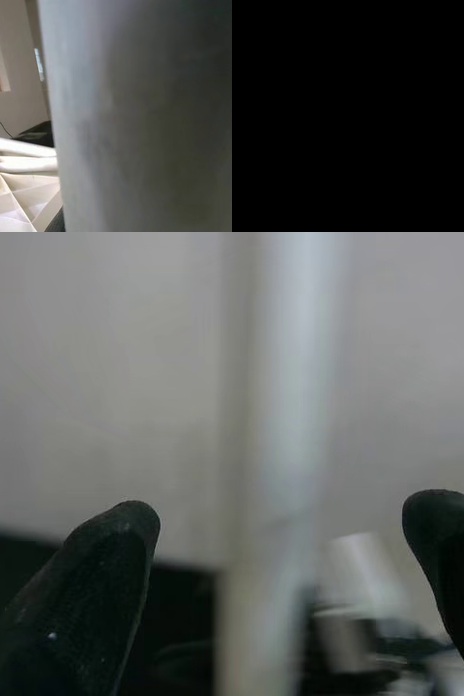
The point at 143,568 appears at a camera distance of 87 mm.
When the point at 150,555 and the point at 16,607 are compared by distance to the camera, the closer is the point at 16,607.
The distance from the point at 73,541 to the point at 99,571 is 11 mm.
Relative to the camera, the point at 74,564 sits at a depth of 70 mm.
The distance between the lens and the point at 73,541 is 78 mm.
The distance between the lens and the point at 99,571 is 71 mm.
